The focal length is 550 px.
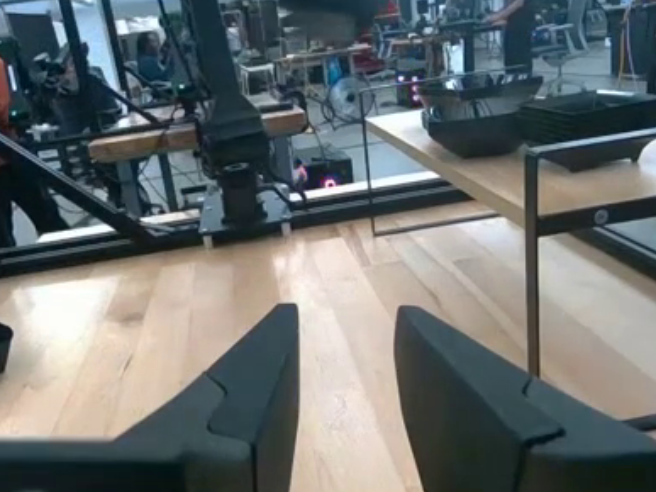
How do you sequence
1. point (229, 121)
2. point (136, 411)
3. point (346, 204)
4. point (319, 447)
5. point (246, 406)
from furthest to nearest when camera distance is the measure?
point (346, 204) → point (229, 121) → point (136, 411) → point (319, 447) → point (246, 406)

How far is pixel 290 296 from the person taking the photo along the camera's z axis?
58.1cm

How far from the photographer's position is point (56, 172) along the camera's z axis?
2.333 feet

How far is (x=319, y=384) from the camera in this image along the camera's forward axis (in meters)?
0.429

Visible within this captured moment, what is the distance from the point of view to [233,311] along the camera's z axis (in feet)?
1.837

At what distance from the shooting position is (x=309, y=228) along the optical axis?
776mm

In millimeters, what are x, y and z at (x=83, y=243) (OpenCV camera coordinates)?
(-353, -4, 773)

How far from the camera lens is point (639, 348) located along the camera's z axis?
0.435 metres

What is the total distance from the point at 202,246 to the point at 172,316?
206mm

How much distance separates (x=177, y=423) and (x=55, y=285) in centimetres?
70.0

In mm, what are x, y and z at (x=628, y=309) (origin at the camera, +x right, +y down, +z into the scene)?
(259, 55, 491)

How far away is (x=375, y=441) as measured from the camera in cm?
36.3

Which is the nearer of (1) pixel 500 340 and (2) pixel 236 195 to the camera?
(1) pixel 500 340

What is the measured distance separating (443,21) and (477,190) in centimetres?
332.0

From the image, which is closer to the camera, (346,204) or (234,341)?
(234,341)

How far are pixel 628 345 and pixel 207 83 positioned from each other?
0.546m

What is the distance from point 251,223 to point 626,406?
50.8cm

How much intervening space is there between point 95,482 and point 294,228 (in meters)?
0.750

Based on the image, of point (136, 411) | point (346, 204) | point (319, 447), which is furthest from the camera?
point (346, 204)

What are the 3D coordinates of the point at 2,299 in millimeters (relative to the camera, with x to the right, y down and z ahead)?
(-404, 66, 654)

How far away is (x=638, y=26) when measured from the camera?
3125mm

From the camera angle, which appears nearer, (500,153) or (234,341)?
(500,153)

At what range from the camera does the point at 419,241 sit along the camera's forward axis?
68.3cm
